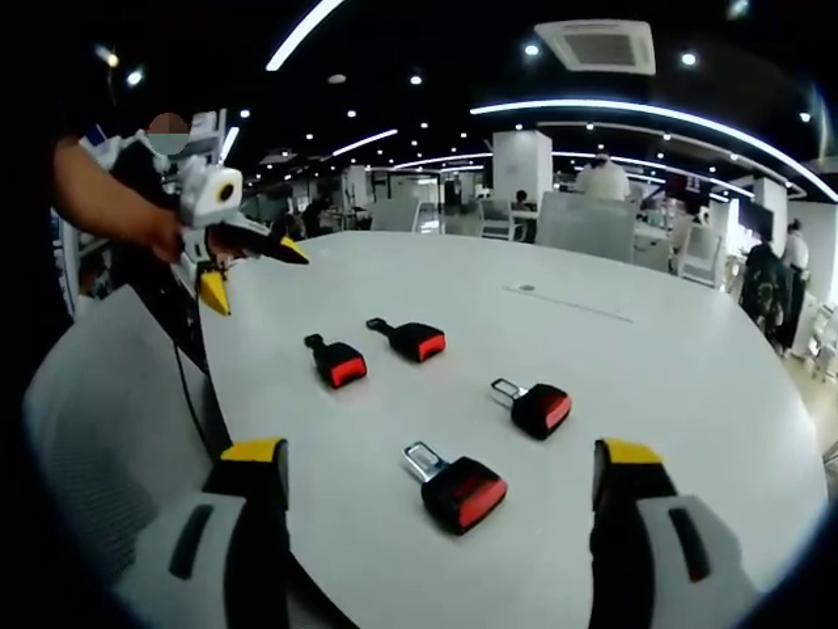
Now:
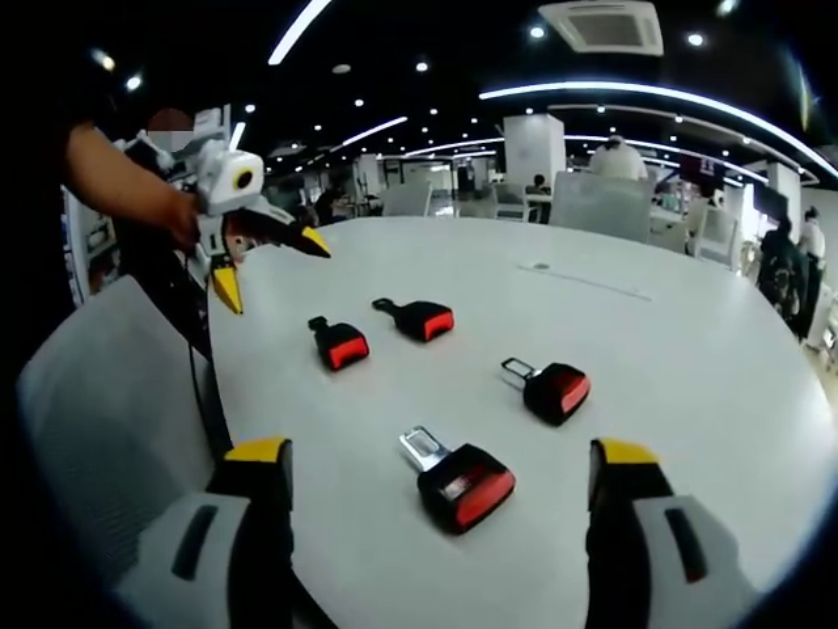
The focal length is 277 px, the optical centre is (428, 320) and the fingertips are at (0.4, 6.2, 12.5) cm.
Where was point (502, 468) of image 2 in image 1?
[495, 477]
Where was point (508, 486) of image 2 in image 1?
[501, 493]
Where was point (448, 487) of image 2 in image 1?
[449, 494]
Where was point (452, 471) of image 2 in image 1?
[451, 480]
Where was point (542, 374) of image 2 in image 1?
[528, 393]
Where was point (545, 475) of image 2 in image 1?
[533, 483]
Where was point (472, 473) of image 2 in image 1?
[469, 482]
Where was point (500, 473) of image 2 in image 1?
[494, 481]
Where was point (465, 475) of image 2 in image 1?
[463, 483]
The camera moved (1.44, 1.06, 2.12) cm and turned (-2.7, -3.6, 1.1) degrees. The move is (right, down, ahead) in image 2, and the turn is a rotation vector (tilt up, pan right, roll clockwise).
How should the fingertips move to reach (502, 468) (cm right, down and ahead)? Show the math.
Same point in image 1: (495, 477)
Lens distortion: too large to triangulate
Depth by eye ≈ 15.0 cm
Right of the camera ≈ 4.6 cm
Down from the camera ≈ 9.2 cm
Offset = (right, down, depth) − fingertips = (4.6, 9.2, 15.0) − (0.4, 6.2, 12.5) = (4.2, 3.0, 2.5) cm
Would the fingertips close on that exact spot? no
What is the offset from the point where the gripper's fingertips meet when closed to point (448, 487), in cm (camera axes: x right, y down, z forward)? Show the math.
Same point in image 1: (449, 494)
Lens distortion: large, but it mostly cancels out here
With the camera's turn undone = (449, 494) rotated by (2.7, 3.6, -1.1) degrees = (469, 477)
Shift in x = 469 − 448 = 21 px
Pixels from centre = 469 − 428 = 41 px
Depth = (focal length × move right − pixels from centre × move ahead) ÷ shift = (277 × 1.44 − 41 × 2.12) ÷ 21 = (398.88 − 86.92) ÷ 21 = 311.96 ÷ 21 = 14.9 cm
Right of the camera ≈ 1.2 cm
Down from the camera ≈ 10.4 cm
Offset = (right, down, depth) − fingertips = (1.2, 10.4, 14.9) − (0.4, 6.2, 12.5) = (0.8, 4.2, 2.4) cm
Would the fingertips close on that exact spot? no
